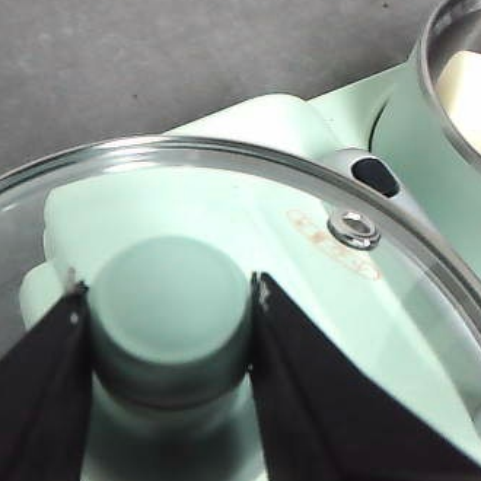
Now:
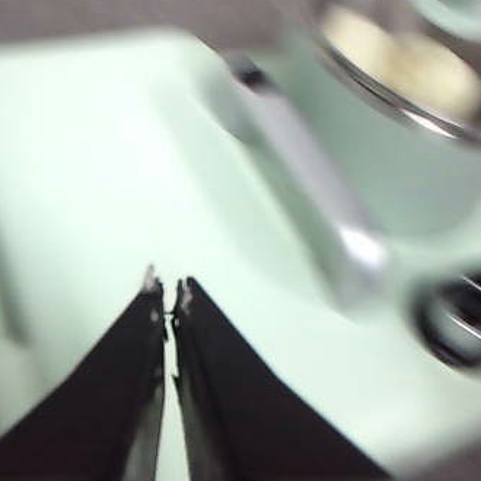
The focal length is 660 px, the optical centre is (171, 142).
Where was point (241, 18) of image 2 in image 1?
[322, 5]
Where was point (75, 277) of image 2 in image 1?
hidden
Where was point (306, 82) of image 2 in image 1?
[433, 162]
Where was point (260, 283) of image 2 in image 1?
hidden
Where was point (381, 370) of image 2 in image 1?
out of view
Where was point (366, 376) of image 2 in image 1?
out of view
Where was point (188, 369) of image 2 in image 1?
on the gripper
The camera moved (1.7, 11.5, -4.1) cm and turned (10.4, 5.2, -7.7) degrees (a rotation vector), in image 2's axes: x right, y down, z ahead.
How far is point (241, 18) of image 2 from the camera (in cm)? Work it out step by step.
Match in image 1: (322, 5)
Lens distortion: small
Without the rotation = (322, 5) rotated by (-10.4, -5.2, 7.7) degrees = (266, 144)
Disparity in y = 144 - 18 = 126 px
Pixels from centre = 144 - 142 = 2 px
Depth = (focal length × move down - pixels from centre × move ahead) / disparity = (660 × 11.5 - 2 × (-4.1)) / 126 = (7590 - (-8.2)) / 126 = 7598.2 / 126 = 60.3 cm
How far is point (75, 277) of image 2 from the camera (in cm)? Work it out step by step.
Match in image 1: hidden, so can't triangulate
Estimated depth ≈ 28.7 cm
